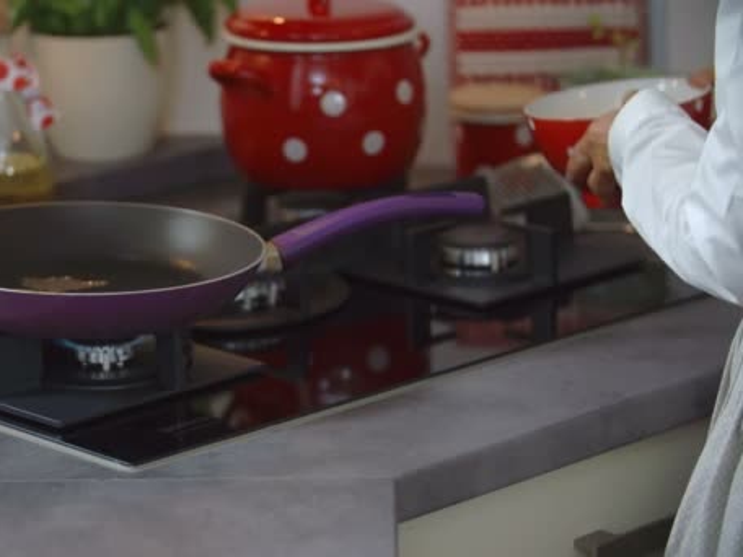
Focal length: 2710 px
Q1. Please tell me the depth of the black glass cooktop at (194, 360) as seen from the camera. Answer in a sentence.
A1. Its depth is about 7.1 ft.

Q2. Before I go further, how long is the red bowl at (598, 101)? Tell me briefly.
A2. Somewhere around 0.5 ft.

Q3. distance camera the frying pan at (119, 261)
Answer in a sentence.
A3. The camera is 7.5 ft from the frying pan at (119, 261).

